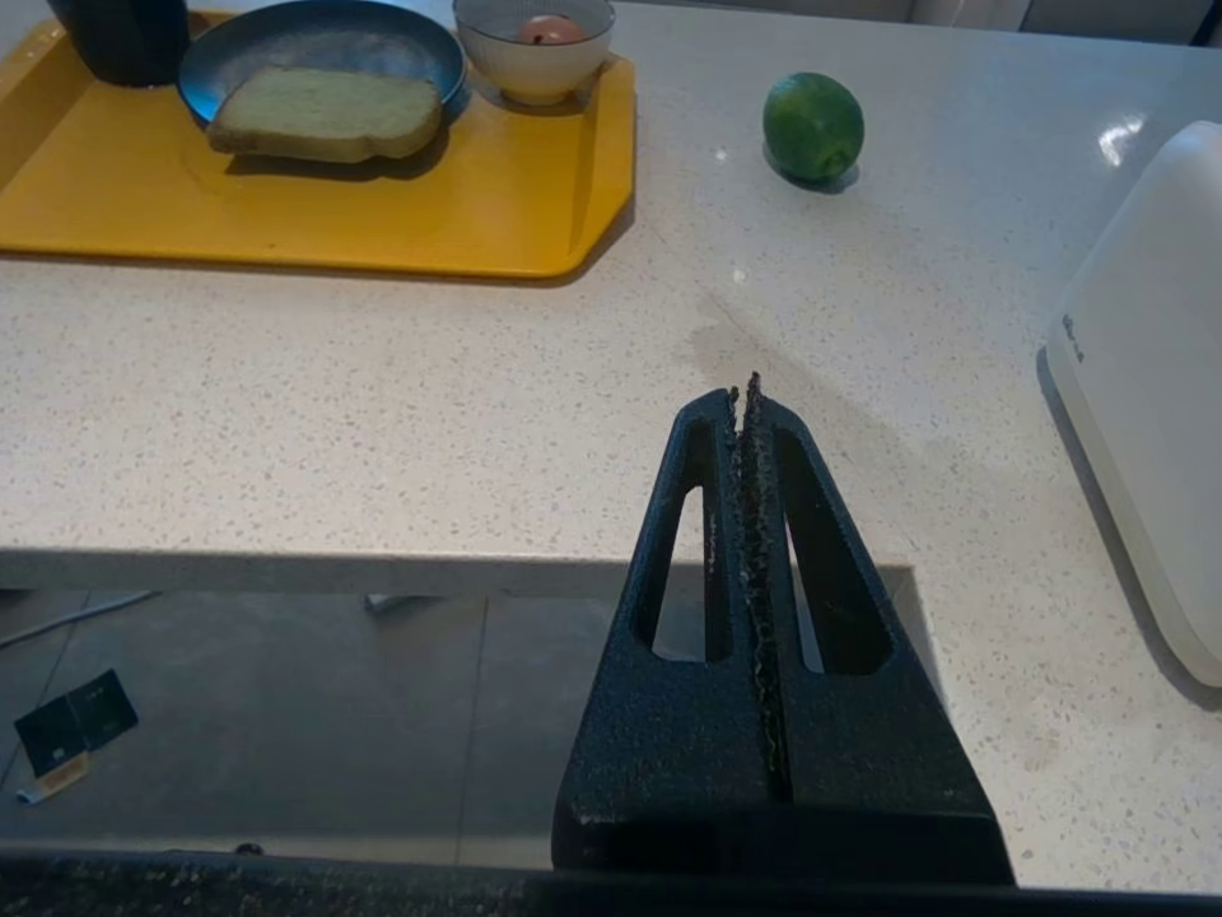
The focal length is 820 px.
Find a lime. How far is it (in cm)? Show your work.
Location: (814, 124)
Endpoints: (801, 186), (823, 75)
Apparent span = √((823 - 801)² + (186 - 75)²) = 113 px
Actual span ≈ 7.4 cm
Distance from the camera = focal length × actual span / apparent span = 820 × 7.4 / 113 = 53.7 cm
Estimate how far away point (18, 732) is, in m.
1.127
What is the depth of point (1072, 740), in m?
0.348
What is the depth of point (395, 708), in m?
1.200
